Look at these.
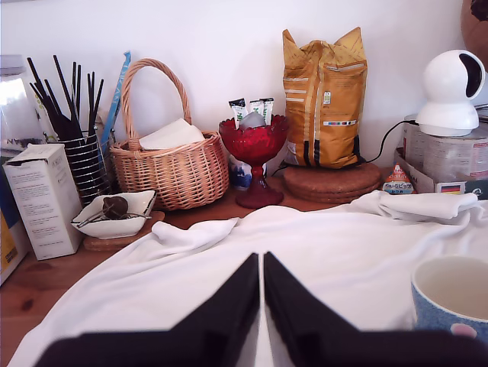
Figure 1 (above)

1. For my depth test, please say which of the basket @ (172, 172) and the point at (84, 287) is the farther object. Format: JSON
{"value": "basket @ (172, 172)"}
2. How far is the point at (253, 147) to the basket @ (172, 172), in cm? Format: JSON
{"value_cm": 16.7}
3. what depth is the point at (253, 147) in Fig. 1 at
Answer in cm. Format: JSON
{"value_cm": 68.1}
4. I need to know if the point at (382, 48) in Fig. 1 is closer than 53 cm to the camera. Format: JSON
{"value": false}
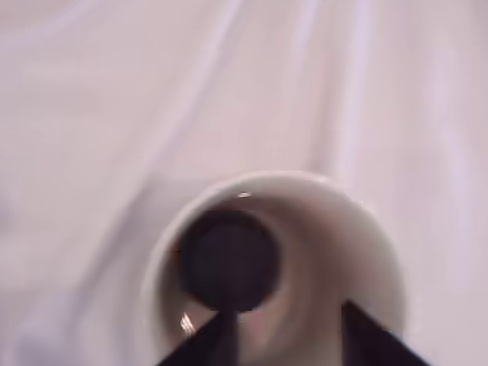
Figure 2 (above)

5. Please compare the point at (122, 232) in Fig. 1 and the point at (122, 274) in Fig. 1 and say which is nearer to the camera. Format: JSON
{"value": "point at (122, 274) in Fig. 1"}
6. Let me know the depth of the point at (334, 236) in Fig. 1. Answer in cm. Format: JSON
{"value_cm": 50.6}
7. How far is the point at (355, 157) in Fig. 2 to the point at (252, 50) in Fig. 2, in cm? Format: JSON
{"value_cm": 7.1}
